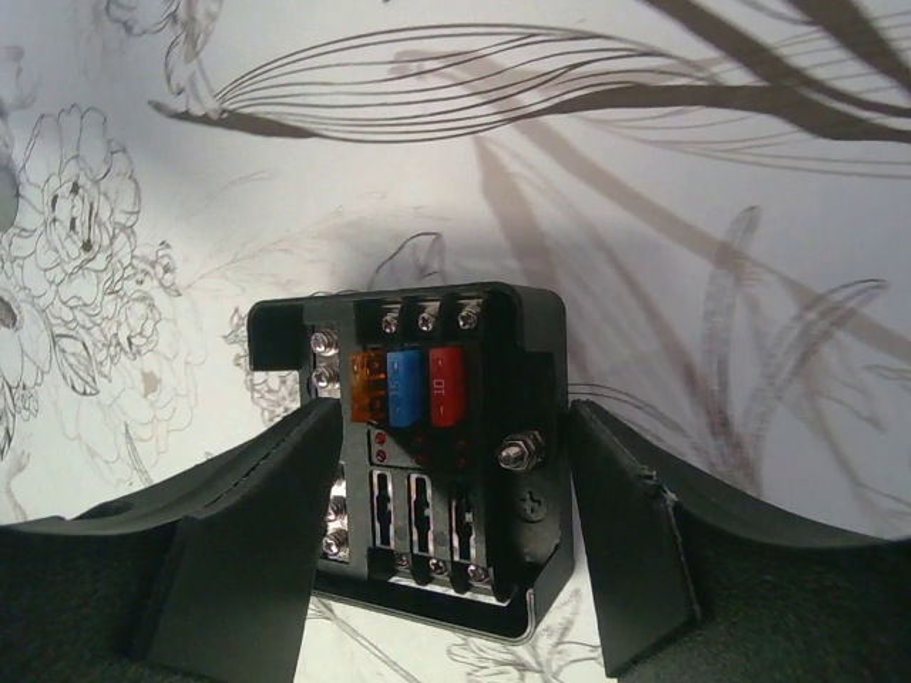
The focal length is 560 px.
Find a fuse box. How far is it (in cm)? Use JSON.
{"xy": [450, 511], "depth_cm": 14.1}
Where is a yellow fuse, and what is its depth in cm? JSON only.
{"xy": [367, 363], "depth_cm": 14.8}
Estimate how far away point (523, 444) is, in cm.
13.4
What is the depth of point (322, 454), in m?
0.130
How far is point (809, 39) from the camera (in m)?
0.125
